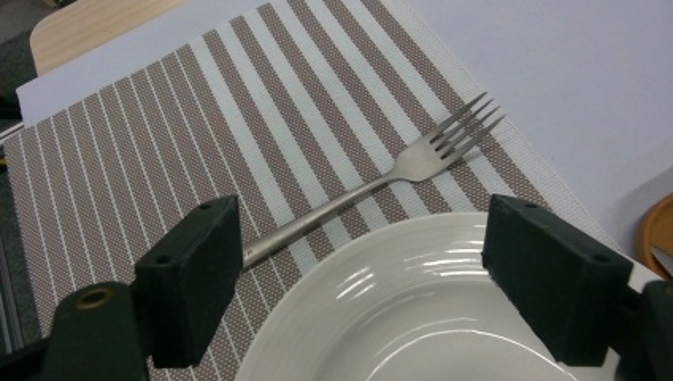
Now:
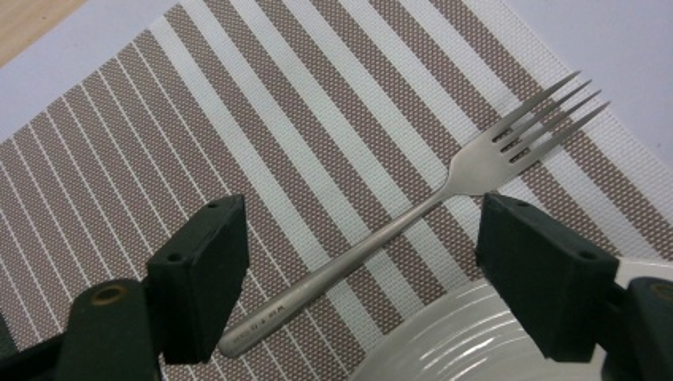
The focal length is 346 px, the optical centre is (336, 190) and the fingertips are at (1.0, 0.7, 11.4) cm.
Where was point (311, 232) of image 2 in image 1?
[285, 198]
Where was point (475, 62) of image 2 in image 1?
[420, 84]
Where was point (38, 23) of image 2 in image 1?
[105, 35]
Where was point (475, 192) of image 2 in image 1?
[414, 179]
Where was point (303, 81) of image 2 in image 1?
[299, 94]
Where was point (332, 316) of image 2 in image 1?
[290, 265]
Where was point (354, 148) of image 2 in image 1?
[328, 143]
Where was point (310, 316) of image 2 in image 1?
[273, 264]
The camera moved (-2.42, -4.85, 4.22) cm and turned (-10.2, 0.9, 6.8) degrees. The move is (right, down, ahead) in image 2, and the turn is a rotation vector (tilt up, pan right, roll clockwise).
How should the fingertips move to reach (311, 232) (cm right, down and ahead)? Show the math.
In image 1: (285, 198)
Lens distortion: small
Corrected for the turn = (285, 198) rotated by (10.2, -0.9, -6.8) degrees = (277, 142)
Disparity in y = 142 − 232 = -90 px
Pixels from centre = 142 − 190 = -48 px
Depth = (focal length × move down − pixels from centre × move ahead) ÷ disparity = (346 × (-4.85) − (-48) × 4.22) ÷ (-90) = (-1678.1 − (-202.56)) ÷ (-90) = -1475.54 ÷ (-90) = 16.4 cm
Right of the camera = (x − centre x) × depth ÷ focal length = (311 − 336) × 16.4 ÷ 346 = -1.2 cm
Down from the camera = (y − centre y) × depth ÷ focal length = (232 − 190) × 16.4 ÷ 346 = 2.0 cm
From the fingertips = (right, down, depth) − fingertips = (-1.2, 2.0, 16.4) − (1.0, 0.7, 11.4) = (-2.2, 1.3, 5.0) cm
Between the fingers? no
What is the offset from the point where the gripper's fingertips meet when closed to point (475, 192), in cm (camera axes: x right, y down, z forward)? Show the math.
In image 1: (414, 179)
Lens distortion: small
Corrected for the turn = (414, 179) rotated by (10.2, -0.9, -6.8) degrees = (405, 107)
Disparity in y = 107 − 192 = -85 px
Pixels from centre = 107 − 190 = -83 px
Depth = (focal length × move down − pixels from centre × move ahead) ÷ disparity = (346 × (-4.85) − (-83) × 4.22) ÷ (-85) = (-1678.1 − (-350.26)) ÷ (-85) = -1327.84 ÷ (-85) = 15.6 cm
Right of the camera = (x − centre x) × depth ÷ focal length = (475 − 336) × 15.6 ÷ 346 = 6.3 cm
Down from the camera = (y − centre y) × depth ÷ focal length = (192 − 190) × 15.6 ÷ 346 = 0.1 cm
From the fingertips = (right, down, depth) − fingertips = (6.3, 0.1, 15.6) − (1.0, 0.7, 11.4) = (5.3, -0.6, 4.2) cm
Between the fingers? no
